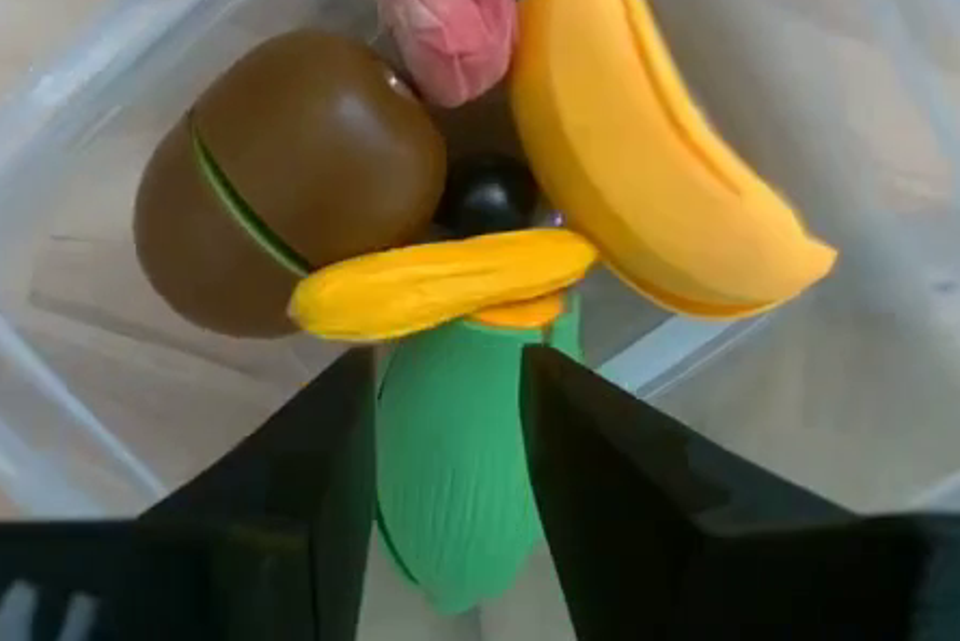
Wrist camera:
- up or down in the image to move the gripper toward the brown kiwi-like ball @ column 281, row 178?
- Up
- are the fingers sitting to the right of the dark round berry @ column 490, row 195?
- No
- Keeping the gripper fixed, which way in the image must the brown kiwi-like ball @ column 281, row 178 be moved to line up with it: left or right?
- Right
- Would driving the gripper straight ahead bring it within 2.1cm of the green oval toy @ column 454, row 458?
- No
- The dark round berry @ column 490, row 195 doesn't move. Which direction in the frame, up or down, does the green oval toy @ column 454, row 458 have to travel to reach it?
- Up
